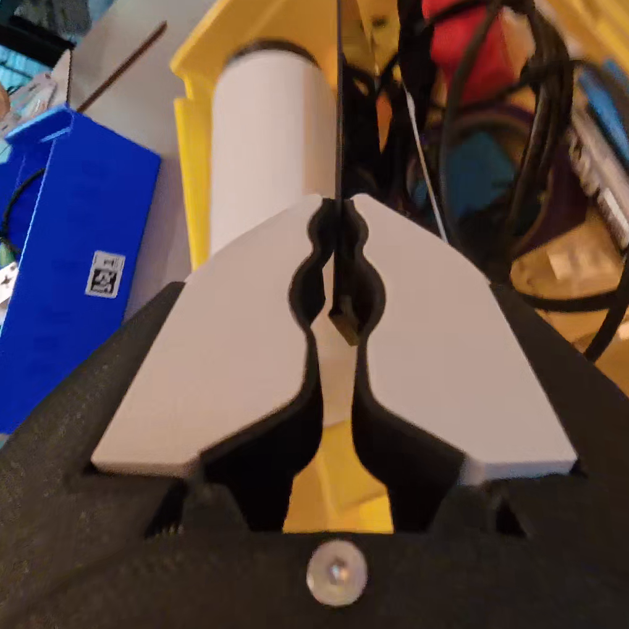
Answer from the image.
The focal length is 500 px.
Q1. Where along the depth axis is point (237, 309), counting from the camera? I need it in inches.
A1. 3.6 in.

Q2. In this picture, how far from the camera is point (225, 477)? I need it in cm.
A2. 7.0 cm.

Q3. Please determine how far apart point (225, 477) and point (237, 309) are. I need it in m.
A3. 0.030 m.

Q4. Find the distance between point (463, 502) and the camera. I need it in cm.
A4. 6.2 cm.

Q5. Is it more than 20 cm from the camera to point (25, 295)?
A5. Yes.

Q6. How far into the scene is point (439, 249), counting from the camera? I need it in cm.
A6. 10.1 cm.

